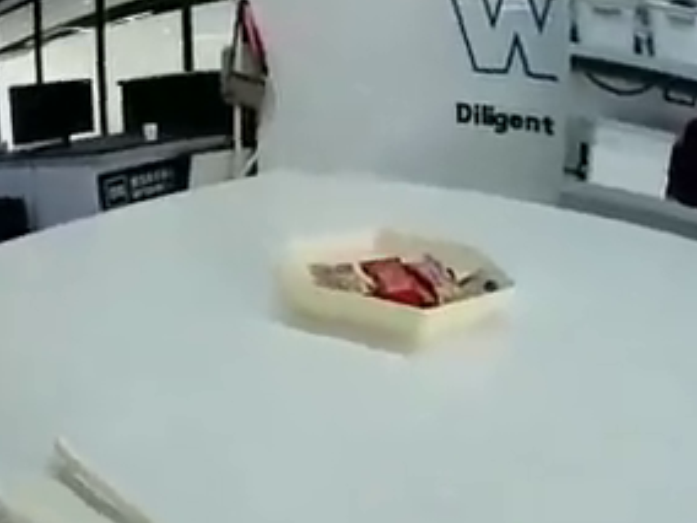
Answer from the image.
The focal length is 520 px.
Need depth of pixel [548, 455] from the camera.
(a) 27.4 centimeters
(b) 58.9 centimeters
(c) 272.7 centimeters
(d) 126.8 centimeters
a
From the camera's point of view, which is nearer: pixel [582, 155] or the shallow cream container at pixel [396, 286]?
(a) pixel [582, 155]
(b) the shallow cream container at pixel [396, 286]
b
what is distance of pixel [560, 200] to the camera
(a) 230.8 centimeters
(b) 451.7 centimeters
a
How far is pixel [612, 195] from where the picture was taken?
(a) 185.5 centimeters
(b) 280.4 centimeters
a
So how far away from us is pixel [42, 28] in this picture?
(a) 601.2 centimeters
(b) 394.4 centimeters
b
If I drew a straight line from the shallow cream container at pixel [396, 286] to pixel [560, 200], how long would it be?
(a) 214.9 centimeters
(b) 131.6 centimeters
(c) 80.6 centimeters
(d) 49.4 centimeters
a
